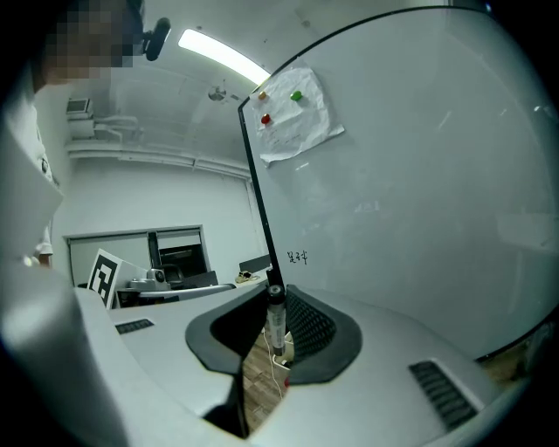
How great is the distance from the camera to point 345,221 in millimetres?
217

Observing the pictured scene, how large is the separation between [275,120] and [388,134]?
0.261 meters

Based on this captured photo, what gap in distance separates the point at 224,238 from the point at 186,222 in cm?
68.1

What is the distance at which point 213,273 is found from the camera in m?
1.795

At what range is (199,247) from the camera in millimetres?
1991

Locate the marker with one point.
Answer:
(276, 325)

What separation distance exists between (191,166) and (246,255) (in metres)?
1.850

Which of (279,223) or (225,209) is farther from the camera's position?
(225,209)

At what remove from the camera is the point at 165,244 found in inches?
63.72

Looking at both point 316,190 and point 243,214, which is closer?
point 316,190

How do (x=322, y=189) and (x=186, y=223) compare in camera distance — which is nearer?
(x=322, y=189)

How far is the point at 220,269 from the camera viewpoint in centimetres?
198.9

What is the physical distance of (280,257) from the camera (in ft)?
1.017

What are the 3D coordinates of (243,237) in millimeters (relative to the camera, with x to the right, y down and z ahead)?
(-680, 296, 2464)

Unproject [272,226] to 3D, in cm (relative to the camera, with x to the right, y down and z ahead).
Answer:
(-1.7, 1.0, 32.1)

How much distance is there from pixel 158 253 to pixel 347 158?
2.327 meters

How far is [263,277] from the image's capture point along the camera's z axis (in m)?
1.871

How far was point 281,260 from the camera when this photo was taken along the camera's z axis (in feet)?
1.012
